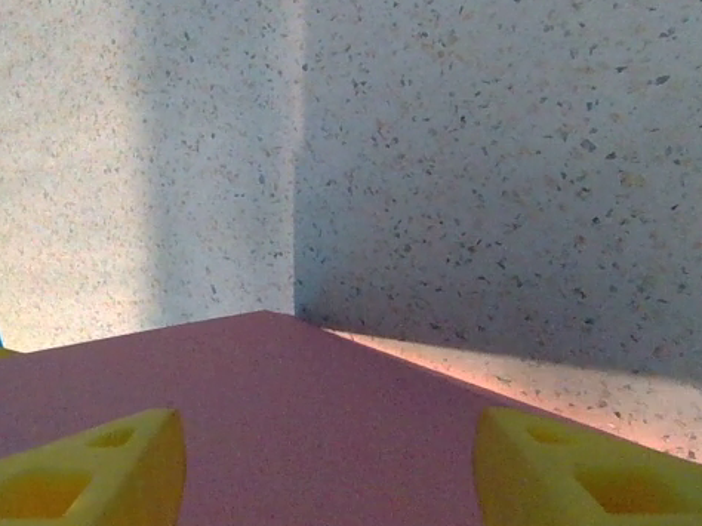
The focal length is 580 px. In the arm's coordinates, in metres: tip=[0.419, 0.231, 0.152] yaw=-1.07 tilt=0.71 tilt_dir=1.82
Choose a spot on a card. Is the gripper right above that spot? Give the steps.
Card: pixel (289, 424)
Where the gripper would land: (587, 231)
Offset right in the picture ≈ -0.052 m
Offset up in the picture ≈ -0.048 m
Picture right, in the arm's axes = (cos(yaw), sin(yaw)) = (cos(-1.07), sin(-1.07)) = (0.480, -0.877)
Picture up, in the arm's axes = (-sin(yaw), cos(yaw)) = (0.877, 0.480)
Move = offset right × picture right + offset up × picture up = -0.052 × (0.480, -0.877) + (-0.048) × (0.877, 0.480) = (-0.067, 0.023) m
New position = tip + move = (0.419, 0.231) + (-0.067, 0.023) = (0.352, 0.254) m
Distance to move = √((-0.067)² + 0.023²) = 0.071 m
Lined up (within 0.02 m)? 0.071 ≥ 0.02, so no
